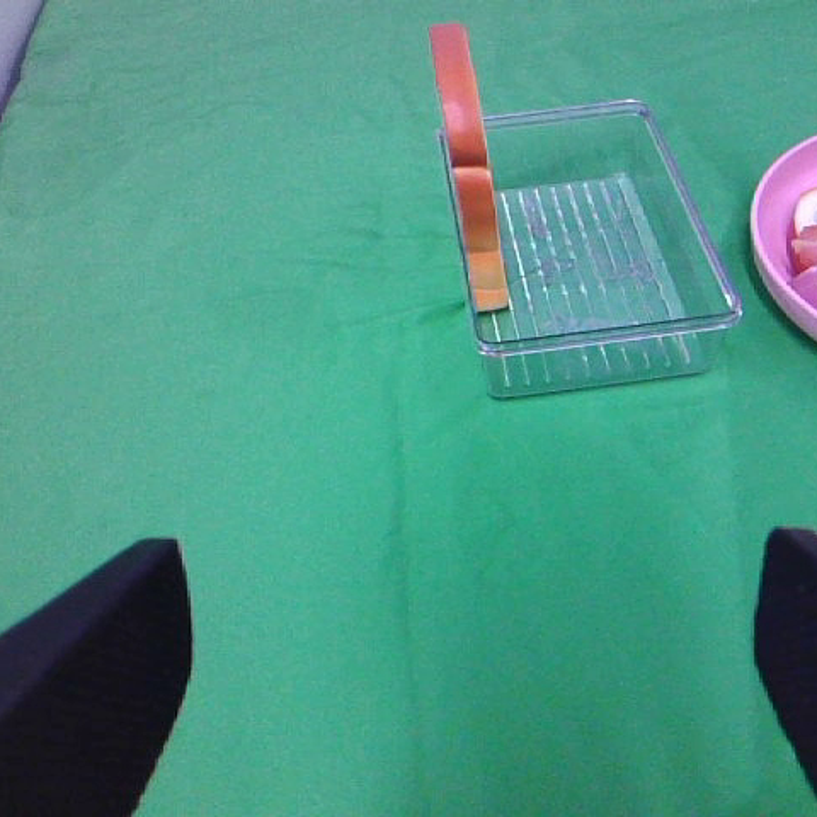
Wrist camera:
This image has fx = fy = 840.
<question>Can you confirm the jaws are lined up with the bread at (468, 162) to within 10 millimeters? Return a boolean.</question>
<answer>False</answer>
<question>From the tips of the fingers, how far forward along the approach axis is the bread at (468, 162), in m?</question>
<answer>About 0.317 meters, forward only.</answer>
